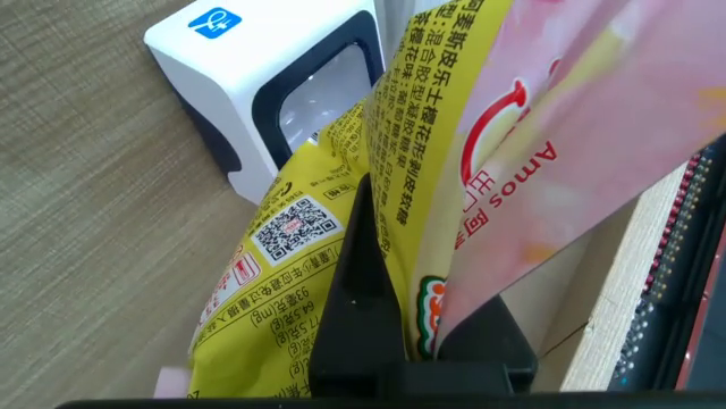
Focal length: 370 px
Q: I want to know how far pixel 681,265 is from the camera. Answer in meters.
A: ~2.167 meters
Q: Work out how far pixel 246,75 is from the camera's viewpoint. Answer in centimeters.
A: ~14.5 centimeters
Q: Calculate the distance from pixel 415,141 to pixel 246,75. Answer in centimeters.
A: ~10.4 centimeters
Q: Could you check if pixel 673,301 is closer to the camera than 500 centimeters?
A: yes
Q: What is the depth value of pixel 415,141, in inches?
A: ~2.5 inches
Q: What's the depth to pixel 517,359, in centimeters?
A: ~6.5 centimeters
